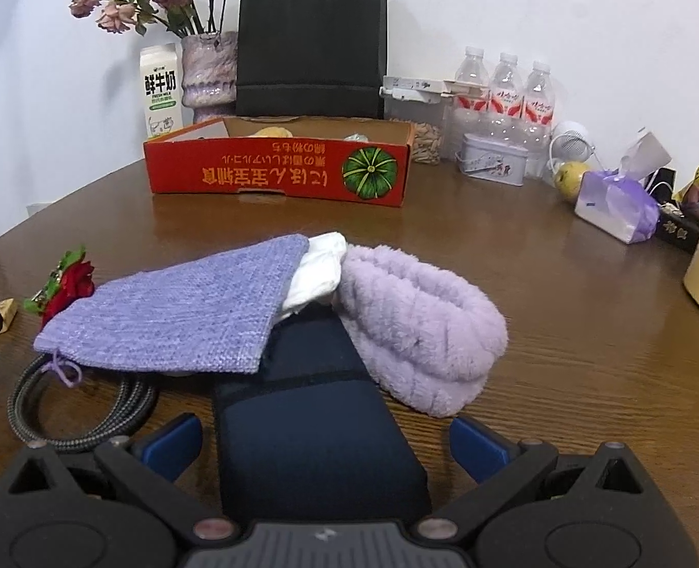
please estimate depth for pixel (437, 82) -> 0.512 metres
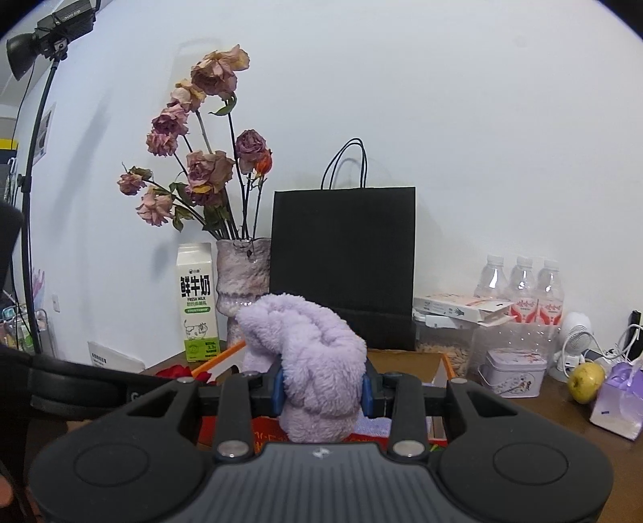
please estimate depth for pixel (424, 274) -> 0.554 metres
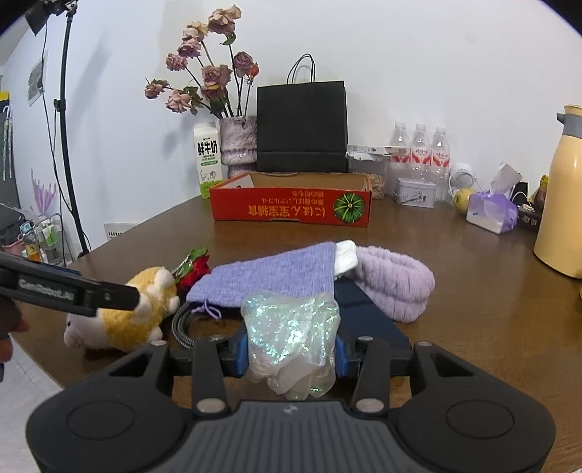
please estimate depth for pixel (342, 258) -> 0.265 metres
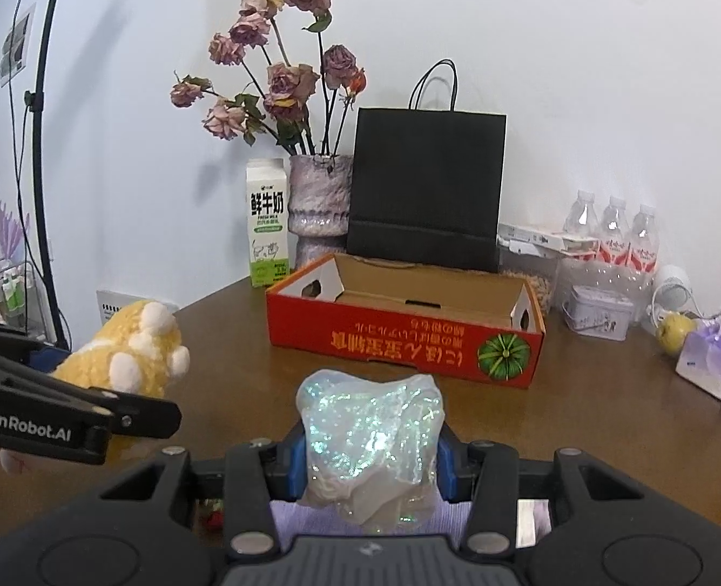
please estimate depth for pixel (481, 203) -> 0.603 metres
